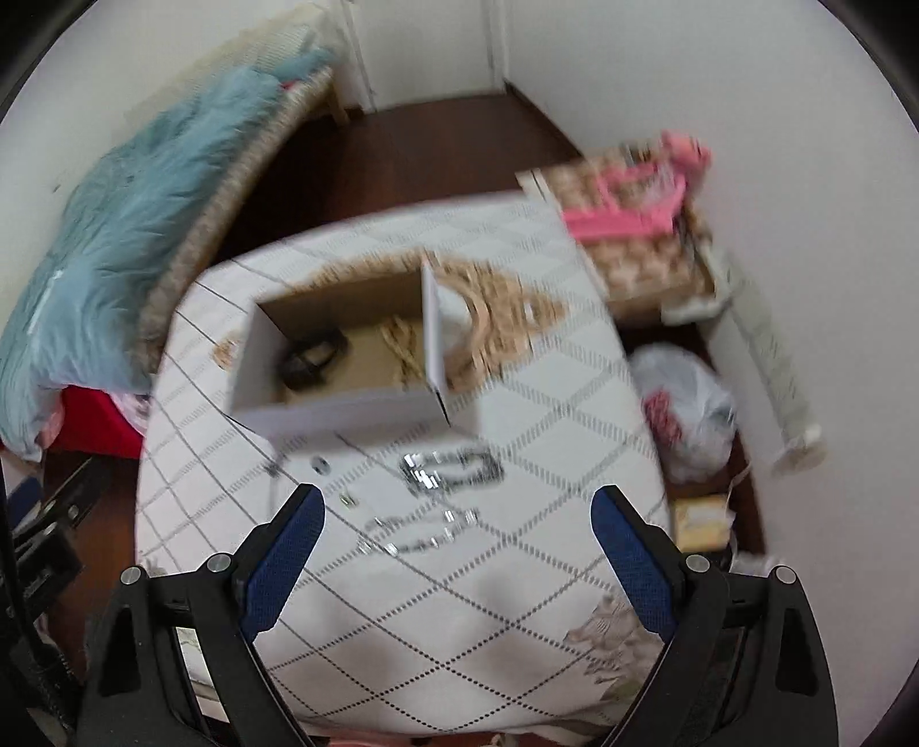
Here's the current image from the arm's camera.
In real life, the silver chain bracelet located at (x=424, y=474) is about 8.0 centimeters long.
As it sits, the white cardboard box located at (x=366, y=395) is 7.2 centimeters tall.
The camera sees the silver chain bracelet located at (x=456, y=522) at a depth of 26.0 centimeters.
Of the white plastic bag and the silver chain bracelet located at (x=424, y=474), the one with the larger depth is the white plastic bag.
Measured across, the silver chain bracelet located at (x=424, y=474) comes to 3.1 centimeters.
